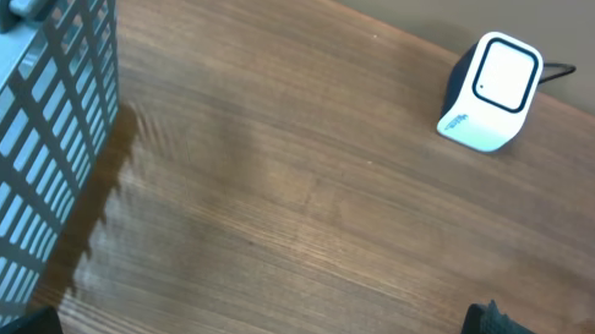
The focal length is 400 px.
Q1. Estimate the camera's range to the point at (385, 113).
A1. 54.5 cm.

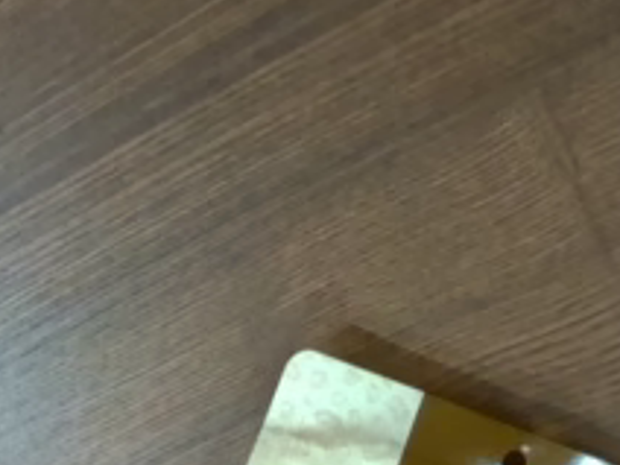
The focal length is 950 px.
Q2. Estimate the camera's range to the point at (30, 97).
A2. 31.2 cm.

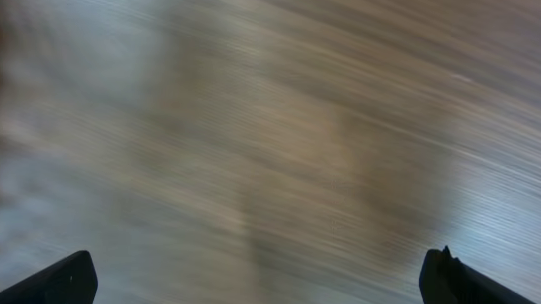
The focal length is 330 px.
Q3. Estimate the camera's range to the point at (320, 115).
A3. 20.9 cm.

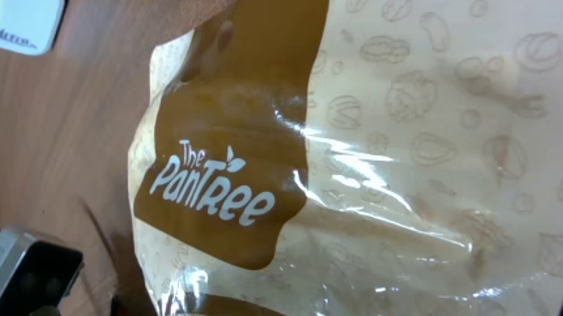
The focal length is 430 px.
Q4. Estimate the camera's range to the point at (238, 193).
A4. 10.2 cm.

